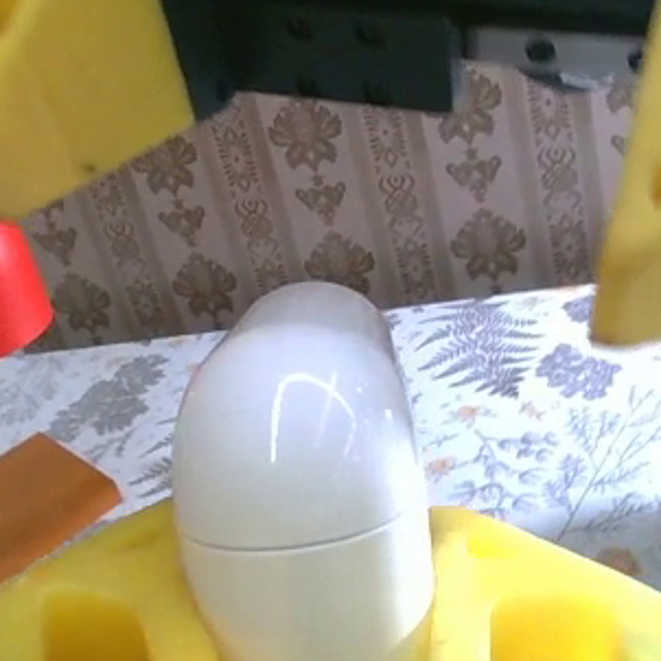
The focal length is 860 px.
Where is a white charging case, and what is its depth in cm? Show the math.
Location: (298, 482)
Edge pixels: (177, 534), (430, 520)
Size in pixels = √((430 − 177)² + (534 − 520)²) = 253 px
Physical size ≈ 2.0 cm
Depth = focal length × physical size ÷ size in pixels = 860 × 2.0 ÷ 253 = 6.8 cm
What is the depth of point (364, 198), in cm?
78.0
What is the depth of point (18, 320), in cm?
46.6
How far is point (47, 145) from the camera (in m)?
0.14
